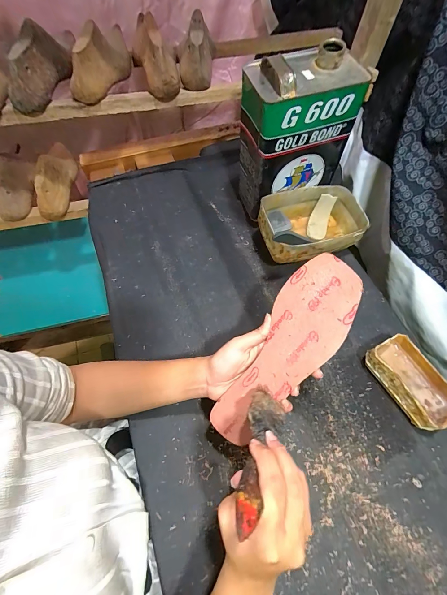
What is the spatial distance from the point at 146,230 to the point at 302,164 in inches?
12.40

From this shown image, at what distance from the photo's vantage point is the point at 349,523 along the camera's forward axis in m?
0.36

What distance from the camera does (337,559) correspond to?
337 mm

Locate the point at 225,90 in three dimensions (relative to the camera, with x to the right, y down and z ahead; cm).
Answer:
(0.4, -36.3, 50.2)

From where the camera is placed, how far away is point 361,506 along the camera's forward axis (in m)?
0.38

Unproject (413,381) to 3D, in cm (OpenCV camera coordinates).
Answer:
(28.6, 12.7, 43.2)

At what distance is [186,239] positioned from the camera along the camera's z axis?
0.56 metres

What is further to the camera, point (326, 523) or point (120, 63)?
point (120, 63)

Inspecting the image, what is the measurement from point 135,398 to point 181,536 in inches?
6.73

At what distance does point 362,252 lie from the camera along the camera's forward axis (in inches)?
32.49

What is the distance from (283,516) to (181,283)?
1.260 feet

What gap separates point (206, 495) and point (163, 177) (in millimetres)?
601

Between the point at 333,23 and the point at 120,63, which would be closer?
the point at 120,63

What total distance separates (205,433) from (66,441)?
19.6cm

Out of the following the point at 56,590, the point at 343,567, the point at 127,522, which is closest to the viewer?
the point at 56,590

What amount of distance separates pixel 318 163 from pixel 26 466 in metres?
0.56

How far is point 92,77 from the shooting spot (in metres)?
0.45

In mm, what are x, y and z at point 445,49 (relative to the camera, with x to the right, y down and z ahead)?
(345, -387, 445)

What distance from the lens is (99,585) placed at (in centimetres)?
20.8

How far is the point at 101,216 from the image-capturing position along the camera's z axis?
0.58 meters

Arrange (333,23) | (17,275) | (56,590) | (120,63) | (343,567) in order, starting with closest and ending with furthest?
(56,590) < (343,567) < (120,63) < (333,23) < (17,275)

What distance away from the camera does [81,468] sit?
0.24 metres

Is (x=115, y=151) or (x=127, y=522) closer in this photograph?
(x=127, y=522)
